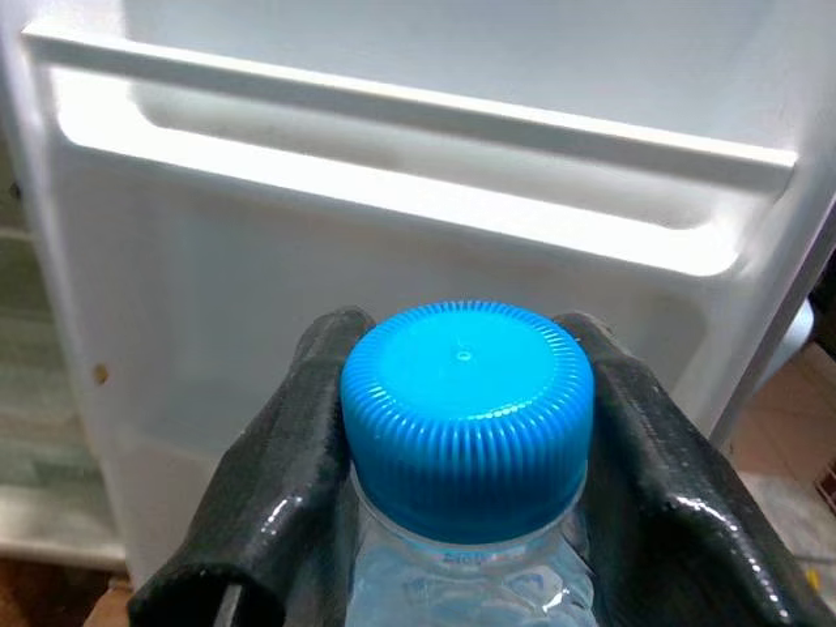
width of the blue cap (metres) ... 0.030
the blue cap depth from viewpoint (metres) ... 0.063
